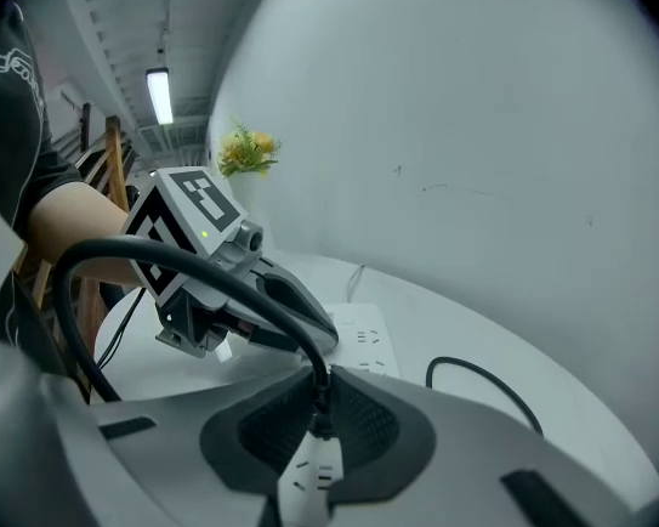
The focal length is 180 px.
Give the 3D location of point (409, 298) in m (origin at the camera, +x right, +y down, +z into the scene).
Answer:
(0.140, 0.059, 0.303)

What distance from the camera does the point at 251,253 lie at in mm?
158

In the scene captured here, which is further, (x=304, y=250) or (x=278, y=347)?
(x=304, y=250)

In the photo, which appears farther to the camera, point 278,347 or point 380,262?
point 380,262

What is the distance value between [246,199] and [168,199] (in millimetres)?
342

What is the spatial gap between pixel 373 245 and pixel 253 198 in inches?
11.87

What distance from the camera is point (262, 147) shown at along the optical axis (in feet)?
1.164

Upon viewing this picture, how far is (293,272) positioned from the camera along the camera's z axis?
43.0 centimetres

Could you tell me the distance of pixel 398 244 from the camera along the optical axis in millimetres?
378

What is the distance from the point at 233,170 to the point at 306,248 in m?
0.378

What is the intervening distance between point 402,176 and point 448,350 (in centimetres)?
31.2

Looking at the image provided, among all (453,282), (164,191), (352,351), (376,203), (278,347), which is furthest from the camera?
(376,203)

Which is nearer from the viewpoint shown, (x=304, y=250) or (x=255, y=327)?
(x=255, y=327)

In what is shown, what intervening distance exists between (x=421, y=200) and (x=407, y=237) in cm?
7.7

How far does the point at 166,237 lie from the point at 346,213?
1.427 ft

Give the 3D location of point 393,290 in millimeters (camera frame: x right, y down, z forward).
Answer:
(120, 50, 329)

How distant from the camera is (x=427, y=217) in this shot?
1.041ft

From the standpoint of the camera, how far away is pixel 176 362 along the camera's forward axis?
0.591 ft

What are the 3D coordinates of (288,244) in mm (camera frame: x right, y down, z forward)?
(-179, -83, 785)

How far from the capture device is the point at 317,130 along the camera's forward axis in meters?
0.484

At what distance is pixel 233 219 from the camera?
13.5cm

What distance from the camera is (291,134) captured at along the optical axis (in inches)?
23.11

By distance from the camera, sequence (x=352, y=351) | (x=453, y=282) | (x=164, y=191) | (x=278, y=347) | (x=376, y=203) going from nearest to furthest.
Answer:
(x=164, y=191) < (x=278, y=347) < (x=352, y=351) < (x=453, y=282) < (x=376, y=203)
